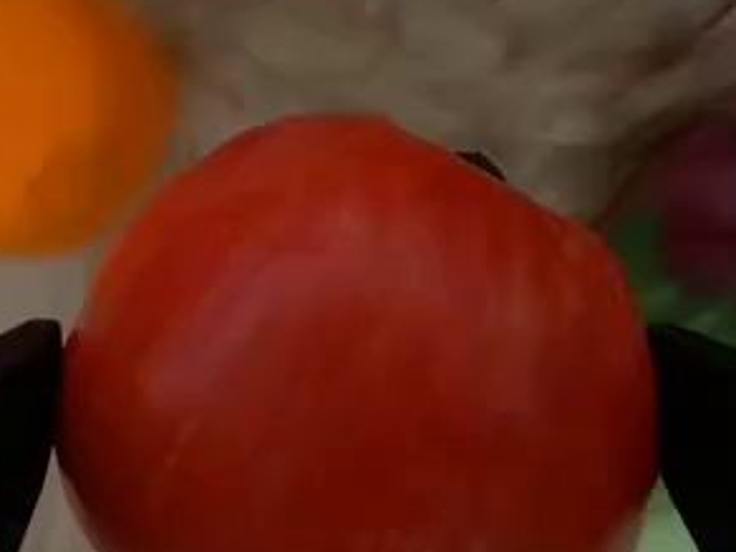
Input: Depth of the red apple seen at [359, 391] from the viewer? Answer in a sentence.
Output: The red apple seen at [359, 391] appears at a camera distance of 78 mm.
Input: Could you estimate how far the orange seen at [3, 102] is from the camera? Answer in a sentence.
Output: Looking through the camera, the orange seen at [3, 102] is about 154 mm away.
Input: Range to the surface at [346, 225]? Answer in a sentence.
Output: Looking through the camera, the surface at [346, 225] is about 81 mm away.
